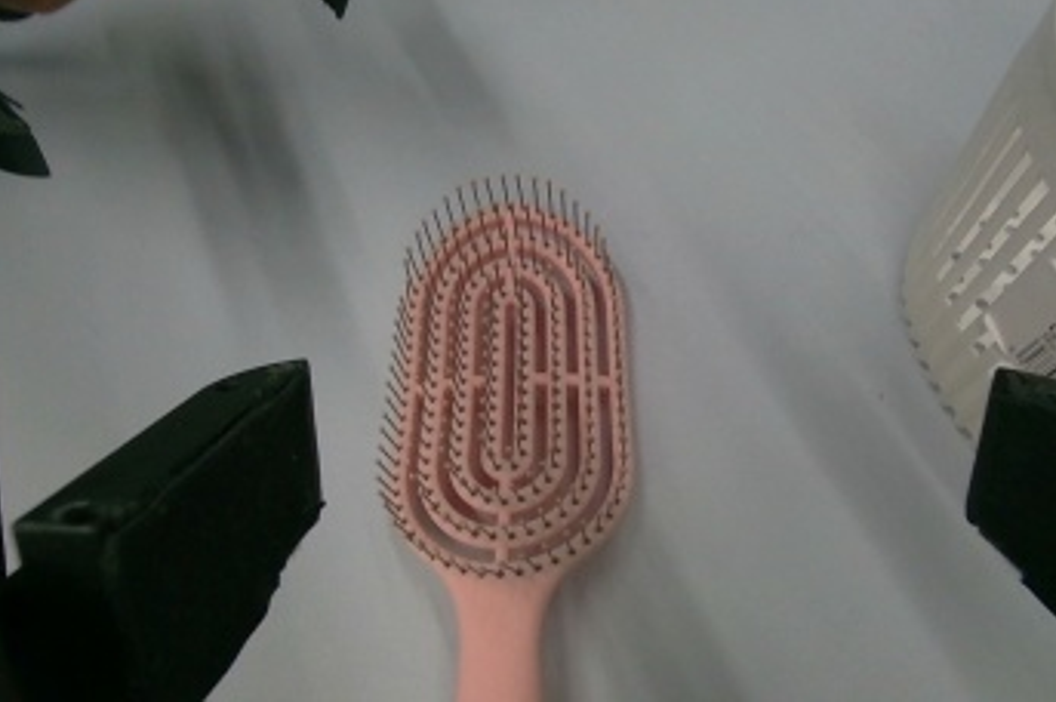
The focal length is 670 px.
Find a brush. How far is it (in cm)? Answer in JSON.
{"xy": [512, 426], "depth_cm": 19.6}
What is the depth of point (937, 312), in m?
0.193
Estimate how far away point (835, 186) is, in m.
0.249
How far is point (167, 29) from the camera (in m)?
0.301
